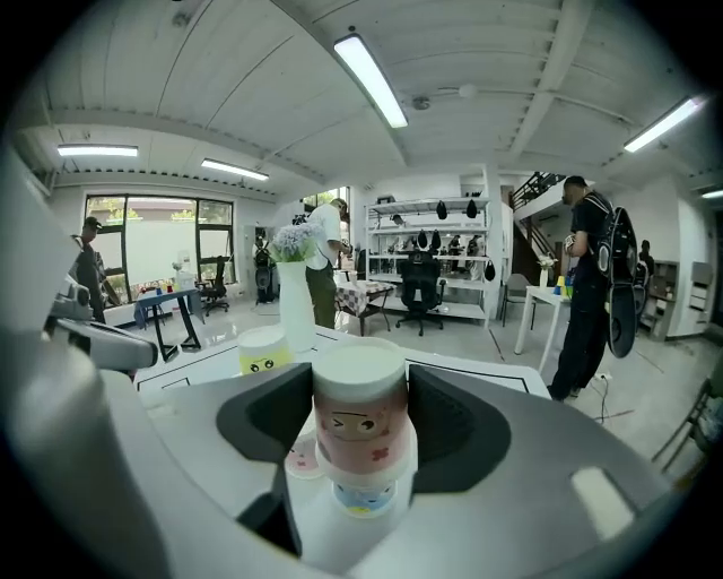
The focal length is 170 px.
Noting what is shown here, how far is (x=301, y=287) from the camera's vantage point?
42.4 cm

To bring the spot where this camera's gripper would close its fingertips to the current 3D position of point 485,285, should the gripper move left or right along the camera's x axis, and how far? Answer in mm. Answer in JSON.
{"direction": "right", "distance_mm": 1969}

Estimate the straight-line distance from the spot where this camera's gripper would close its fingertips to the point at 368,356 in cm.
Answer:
2.6

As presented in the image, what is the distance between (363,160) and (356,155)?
21.0 cm

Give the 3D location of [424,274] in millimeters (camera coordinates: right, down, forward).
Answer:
(762, -98, 2017)

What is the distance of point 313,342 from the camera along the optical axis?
450 mm

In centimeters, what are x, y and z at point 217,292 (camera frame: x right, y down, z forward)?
(-298.3, 21.0, 291.2)

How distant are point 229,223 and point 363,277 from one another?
387.3 centimetres

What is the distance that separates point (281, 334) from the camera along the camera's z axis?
0.177 meters

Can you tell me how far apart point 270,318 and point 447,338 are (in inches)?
109.50

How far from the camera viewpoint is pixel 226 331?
6.987ft

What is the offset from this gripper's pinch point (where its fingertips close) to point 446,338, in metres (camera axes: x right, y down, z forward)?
(1.084, 0.664, 1.874)

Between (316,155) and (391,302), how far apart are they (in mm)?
3032

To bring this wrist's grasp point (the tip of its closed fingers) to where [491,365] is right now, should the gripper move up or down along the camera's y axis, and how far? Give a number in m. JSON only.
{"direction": "down", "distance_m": 0.145}

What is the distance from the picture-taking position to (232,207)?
12.208 ft

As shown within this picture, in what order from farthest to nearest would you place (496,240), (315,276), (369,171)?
(369,171), (496,240), (315,276)

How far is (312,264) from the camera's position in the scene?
1.492 metres

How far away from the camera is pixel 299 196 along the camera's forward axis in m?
4.208

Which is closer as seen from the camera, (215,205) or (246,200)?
(215,205)

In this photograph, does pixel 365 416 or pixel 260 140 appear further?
pixel 260 140

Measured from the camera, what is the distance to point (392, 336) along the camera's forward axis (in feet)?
6.999

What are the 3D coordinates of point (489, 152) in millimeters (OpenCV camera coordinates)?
(2205, -2246, 2102)

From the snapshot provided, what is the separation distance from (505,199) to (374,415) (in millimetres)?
9015

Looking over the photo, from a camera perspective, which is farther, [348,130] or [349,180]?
[349,180]

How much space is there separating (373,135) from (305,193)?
8.458 feet

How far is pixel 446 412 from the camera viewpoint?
2.40 inches

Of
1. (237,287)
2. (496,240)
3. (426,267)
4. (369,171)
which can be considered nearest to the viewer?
(426,267)
